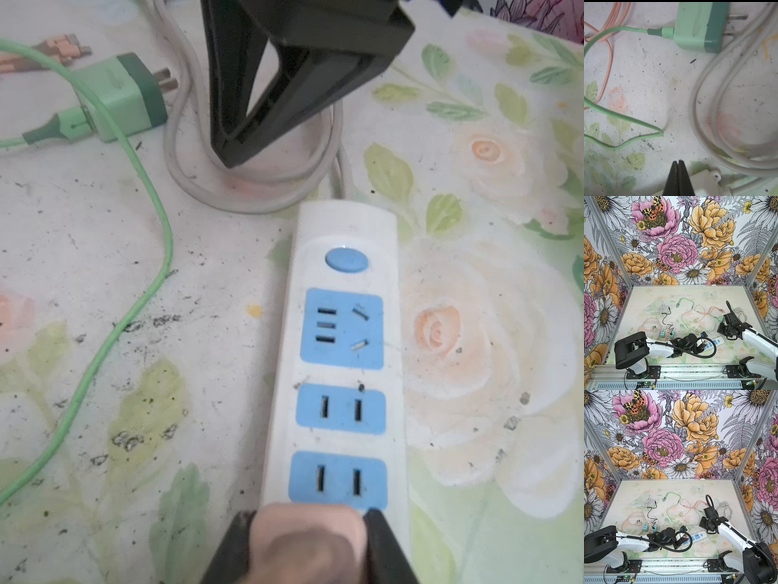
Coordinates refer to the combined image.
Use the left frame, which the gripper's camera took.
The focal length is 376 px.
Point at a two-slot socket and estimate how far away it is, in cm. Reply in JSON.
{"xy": [337, 480], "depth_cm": 12.5}
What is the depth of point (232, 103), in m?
0.159
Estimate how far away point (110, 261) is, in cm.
19.9
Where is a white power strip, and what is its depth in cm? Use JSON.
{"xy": [343, 232], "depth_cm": 18.5}
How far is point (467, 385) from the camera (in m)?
0.183
